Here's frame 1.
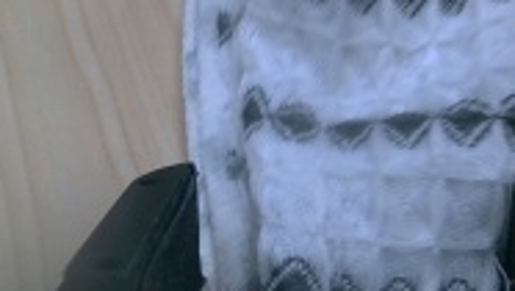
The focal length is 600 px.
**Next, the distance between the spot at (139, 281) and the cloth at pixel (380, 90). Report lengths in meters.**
0.071 m

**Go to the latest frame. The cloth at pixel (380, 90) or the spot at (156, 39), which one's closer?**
The cloth at pixel (380, 90)

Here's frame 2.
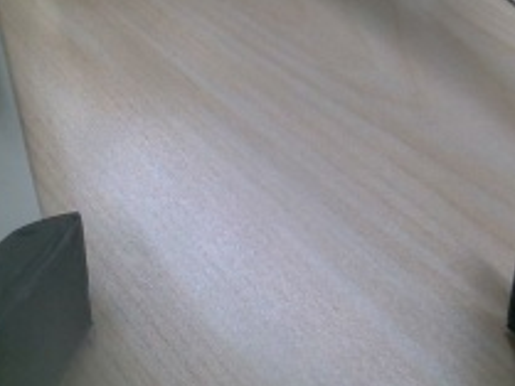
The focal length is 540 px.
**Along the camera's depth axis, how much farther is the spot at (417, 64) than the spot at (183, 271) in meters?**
0.027 m

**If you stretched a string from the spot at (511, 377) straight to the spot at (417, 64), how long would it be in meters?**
0.076 m

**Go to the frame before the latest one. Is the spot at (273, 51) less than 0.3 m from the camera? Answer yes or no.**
Yes

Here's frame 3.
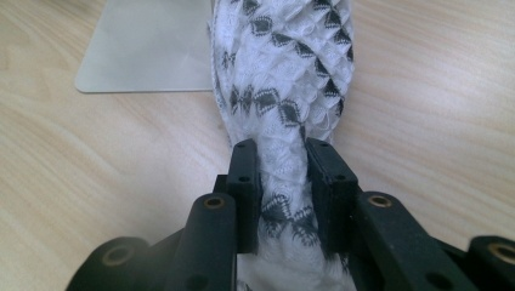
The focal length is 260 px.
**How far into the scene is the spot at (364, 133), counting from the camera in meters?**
0.139 m

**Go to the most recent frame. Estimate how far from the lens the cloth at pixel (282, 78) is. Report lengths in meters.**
0.094 m

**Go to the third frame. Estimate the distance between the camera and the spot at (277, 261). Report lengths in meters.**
0.079 m

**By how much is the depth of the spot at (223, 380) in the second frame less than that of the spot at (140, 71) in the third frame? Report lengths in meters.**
0.063 m

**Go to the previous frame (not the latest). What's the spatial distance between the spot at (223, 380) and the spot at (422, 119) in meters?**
0.074 m

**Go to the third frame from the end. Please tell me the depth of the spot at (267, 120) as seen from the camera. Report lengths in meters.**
0.119 m

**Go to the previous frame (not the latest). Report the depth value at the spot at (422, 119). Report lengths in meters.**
0.126 m

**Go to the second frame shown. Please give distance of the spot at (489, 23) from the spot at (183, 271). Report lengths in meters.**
0.103 m

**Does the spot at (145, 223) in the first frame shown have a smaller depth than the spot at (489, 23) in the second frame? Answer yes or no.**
Yes

